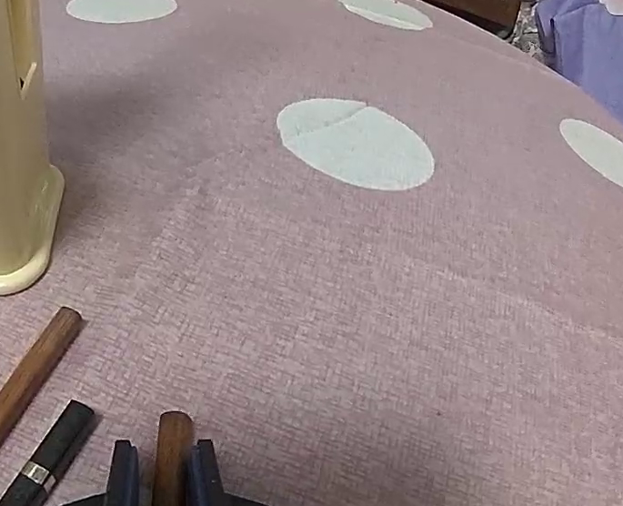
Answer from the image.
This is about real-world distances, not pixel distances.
How far off is pixel (x=201, y=128) from pixel (x=17, y=5)? Reply in plain English.
=> A string stretched from pixel (x=17, y=5) to pixel (x=201, y=128) would measure 11.2 centimetres.
How far off is pixel (x=621, y=396) from pixel (x=104, y=147)? Reply in plain English.
=> A string stretched from pixel (x=104, y=147) to pixel (x=621, y=396) would measure 21.1 centimetres.
How far off is pixel (x=512, y=439) from pixel (x=387, y=225)? Reply in plain English.
=> A string stretched from pixel (x=387, y=225) to pixel (x=512, y=439) would measure 8.7 centimetres.
For pixel (x=241, y=5) and pixel (x=621, y=396), whose distance to the camera is larger? Reply in plain English.
=> Of the two, pixel (x=241, y=5) and pixel (x=621, y=396), the farther is pixel (x=241, y=5).
Which is closest to the camera between pixel (x=512, y=439) and pixel (x=104, y=147)? Reply in plain English.
=> The nearer to the camera, of pixel (x=512, y=439) and pixel (x=104, y=147), is pixel (x=512, y=439).
Does pixel (x=201, y=128) or pixel (x=17, y=5) sit farther from the camera? Reply in plain English.
=> Ranking pixel (x=201, y=128) and pixel (x=17, y=5) by depth, the farther comes out as pixel (x=201, y=128).
How far from the camera would you say pixel (x=387, y=225) is? Reply in plain English.
=> Looking through the camera, pixel (x=387, y=225) is about 20.2 centimetres away.
